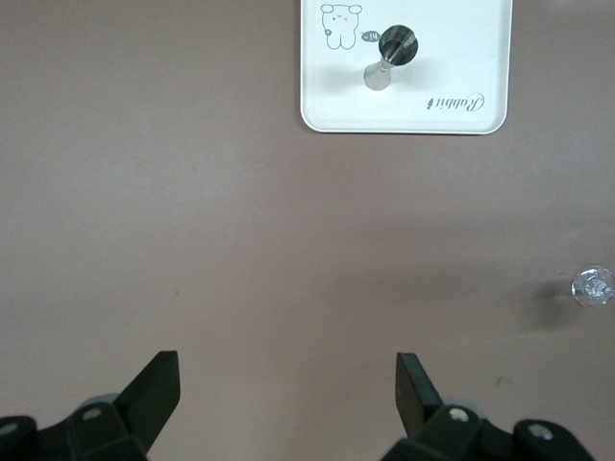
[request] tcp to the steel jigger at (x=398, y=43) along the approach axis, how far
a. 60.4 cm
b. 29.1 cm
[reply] b
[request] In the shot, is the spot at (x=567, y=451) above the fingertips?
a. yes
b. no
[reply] b
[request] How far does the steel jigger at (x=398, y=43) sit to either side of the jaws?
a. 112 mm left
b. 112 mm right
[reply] b
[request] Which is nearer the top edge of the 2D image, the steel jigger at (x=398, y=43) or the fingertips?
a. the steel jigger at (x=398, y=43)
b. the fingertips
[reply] a
